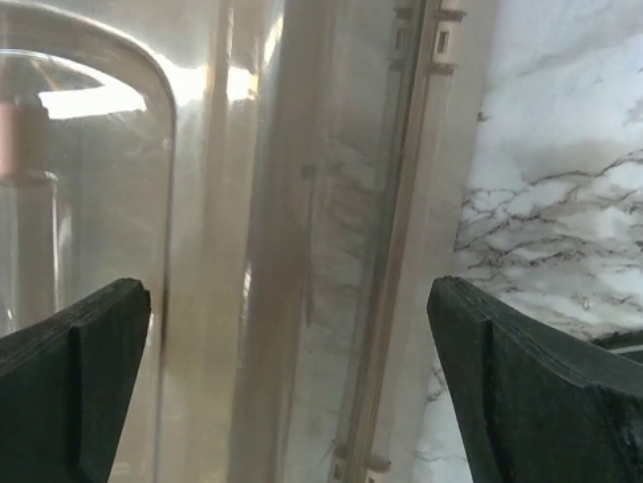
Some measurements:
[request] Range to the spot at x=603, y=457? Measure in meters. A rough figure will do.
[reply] 0.07 m
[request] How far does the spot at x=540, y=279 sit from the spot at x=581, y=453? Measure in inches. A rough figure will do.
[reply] 10 in
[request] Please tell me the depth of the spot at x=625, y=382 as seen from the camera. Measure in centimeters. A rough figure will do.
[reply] 7 cm
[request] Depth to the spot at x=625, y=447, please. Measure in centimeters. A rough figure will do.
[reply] 6 cm
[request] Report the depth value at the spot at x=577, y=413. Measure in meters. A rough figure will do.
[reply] 0.07 m
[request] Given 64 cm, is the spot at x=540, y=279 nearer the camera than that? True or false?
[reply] true
